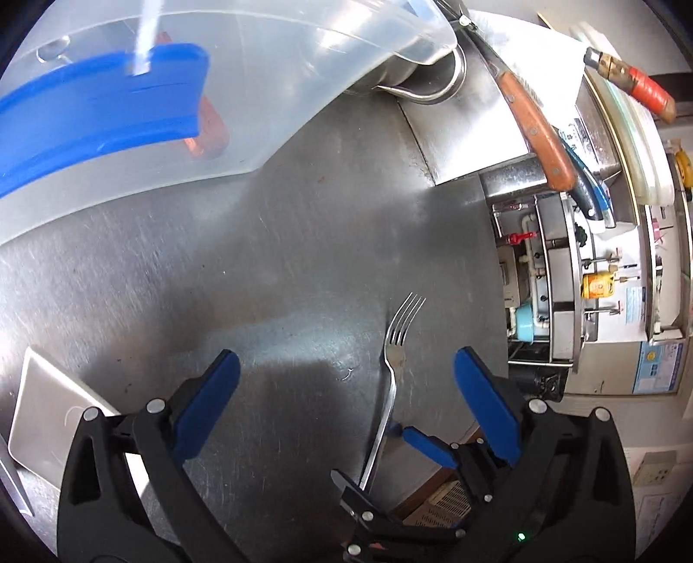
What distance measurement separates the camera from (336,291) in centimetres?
19.0

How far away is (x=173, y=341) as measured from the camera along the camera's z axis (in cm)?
12.2

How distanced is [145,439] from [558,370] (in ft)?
8.515

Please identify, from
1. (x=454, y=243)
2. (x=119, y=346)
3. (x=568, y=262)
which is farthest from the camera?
(x=568, y=262)

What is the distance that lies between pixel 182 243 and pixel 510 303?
2.453 metres

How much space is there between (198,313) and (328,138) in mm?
163

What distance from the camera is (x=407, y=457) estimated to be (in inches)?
8.65

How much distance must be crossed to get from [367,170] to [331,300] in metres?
0.116

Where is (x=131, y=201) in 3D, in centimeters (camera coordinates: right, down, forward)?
(-11.9, -4.3, 11.1)

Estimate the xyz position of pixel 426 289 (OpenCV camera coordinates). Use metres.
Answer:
(0.081, 0.010, 0.252)

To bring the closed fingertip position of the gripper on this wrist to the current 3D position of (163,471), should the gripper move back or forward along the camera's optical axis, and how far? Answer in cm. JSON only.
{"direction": "back", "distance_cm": 9.0}

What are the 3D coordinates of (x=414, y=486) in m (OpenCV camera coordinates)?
(0.079, 0.229, 0.224)

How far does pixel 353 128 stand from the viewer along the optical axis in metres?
0.215

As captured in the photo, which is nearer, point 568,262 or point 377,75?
point 377,75

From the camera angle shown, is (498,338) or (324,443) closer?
(324,443)

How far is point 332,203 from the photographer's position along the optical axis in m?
0.193

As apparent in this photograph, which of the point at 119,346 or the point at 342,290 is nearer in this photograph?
the point at 119,346

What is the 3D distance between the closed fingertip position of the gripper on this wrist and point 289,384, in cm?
5.7

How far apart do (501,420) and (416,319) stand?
174 mm

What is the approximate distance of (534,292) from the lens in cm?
193.5

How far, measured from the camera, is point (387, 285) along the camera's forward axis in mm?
220

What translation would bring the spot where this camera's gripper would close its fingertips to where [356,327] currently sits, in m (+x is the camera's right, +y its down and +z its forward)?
(0.010, 0.001, 0.068)

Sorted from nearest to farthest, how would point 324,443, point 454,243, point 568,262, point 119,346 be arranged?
point 119,346 < point 324,443 < point 454,243 < point 568,262

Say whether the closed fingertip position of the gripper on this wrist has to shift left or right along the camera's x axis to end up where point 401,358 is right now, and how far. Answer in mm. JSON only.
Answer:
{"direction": "right", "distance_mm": 51}

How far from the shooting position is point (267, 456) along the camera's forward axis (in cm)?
14.5

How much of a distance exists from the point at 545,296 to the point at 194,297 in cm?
253.6

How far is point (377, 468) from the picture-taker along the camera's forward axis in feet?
0.645
